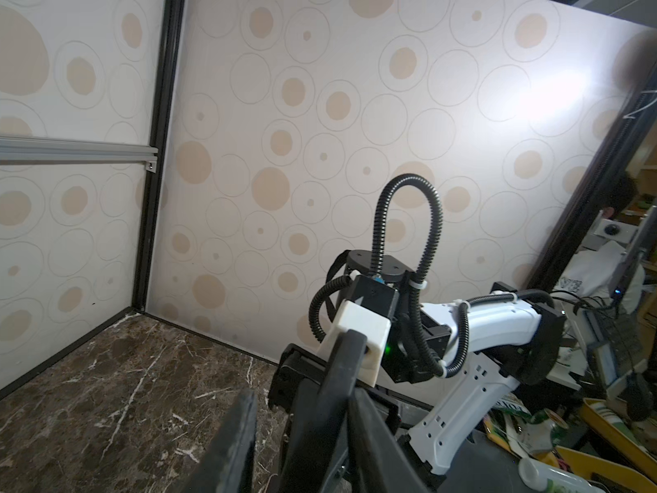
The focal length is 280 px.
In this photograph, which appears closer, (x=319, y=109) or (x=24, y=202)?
(x=24, y=202)

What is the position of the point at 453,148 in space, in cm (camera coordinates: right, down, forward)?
(28.4, -21.4, 67.6)

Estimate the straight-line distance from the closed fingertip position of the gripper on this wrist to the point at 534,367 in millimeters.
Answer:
479

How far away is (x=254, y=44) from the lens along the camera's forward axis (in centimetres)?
64.4

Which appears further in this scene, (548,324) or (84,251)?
(84,251)

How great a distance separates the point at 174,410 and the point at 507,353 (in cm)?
62.3

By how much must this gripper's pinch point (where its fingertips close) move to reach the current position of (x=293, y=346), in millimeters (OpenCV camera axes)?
(-20, 29, 141)

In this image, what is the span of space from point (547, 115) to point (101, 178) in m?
0.988

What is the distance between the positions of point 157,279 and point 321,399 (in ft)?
2.901

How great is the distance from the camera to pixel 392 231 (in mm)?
734

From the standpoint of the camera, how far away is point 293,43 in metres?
0.640

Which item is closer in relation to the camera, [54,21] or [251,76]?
[54,21]

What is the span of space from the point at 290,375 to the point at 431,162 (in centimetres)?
61.0

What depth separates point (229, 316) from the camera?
0.818m

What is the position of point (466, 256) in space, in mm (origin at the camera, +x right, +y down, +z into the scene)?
(342, 24, 738)

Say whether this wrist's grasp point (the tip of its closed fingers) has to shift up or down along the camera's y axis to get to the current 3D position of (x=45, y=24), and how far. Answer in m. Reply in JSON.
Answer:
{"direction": "up", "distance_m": 0.377}

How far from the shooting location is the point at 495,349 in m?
0.472

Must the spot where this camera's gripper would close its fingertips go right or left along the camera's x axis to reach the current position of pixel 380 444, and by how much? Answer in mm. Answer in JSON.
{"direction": "right", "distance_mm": 23}

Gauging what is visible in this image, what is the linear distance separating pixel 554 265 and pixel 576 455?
0.672 m

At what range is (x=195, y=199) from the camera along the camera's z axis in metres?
0.735

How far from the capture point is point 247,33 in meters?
0.639

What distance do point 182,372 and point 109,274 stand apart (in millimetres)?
315

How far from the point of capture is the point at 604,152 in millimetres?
656

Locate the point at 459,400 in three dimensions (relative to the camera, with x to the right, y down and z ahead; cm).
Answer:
(21.3, 23.9, 48.4)

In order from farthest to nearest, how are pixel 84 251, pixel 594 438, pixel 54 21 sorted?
1. pixel 594 438
2. pixel 84 251
3. pixel 54 21

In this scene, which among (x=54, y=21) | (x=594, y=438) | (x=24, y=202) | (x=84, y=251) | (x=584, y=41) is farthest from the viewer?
(x=594, y=438)

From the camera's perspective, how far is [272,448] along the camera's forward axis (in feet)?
1.815
